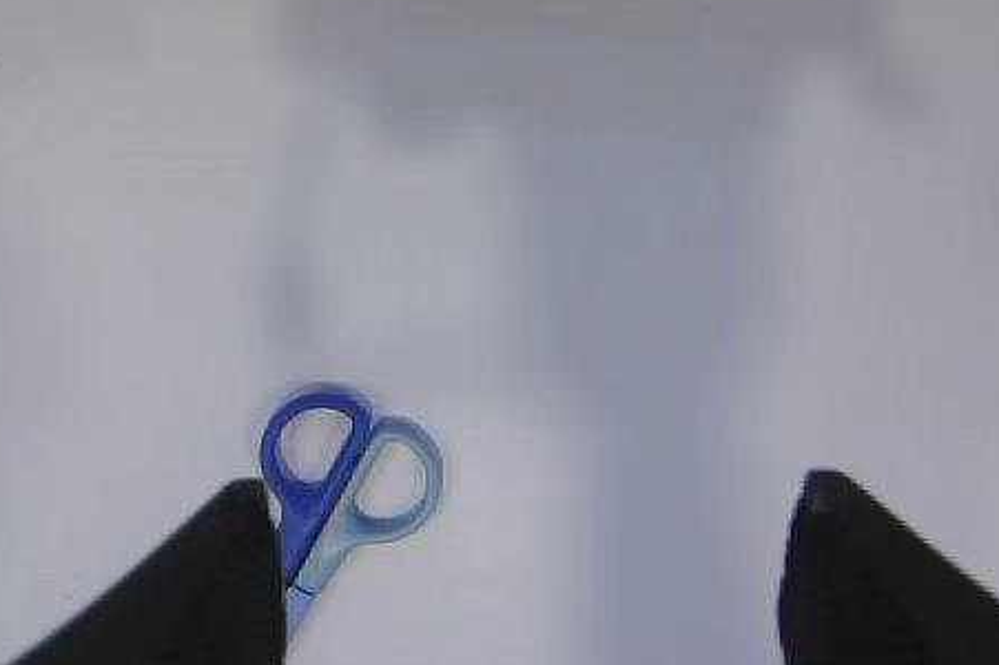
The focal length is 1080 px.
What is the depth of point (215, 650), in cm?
9.6
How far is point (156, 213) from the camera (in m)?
0.313
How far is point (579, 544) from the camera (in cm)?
32.1
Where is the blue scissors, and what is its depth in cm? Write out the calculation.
Location: (324, 524)
Opposite edges: (266, 430), (364, 544)
Size in pixels = √((364 − 266)² + (544 − 430)²) = 150 px
Physical size ≈ 4.4 cm
Distance from the camera = focal length × physical size ÷ size in pixels = 1080 × 4.4 ÷ 150 = 31.7 cm
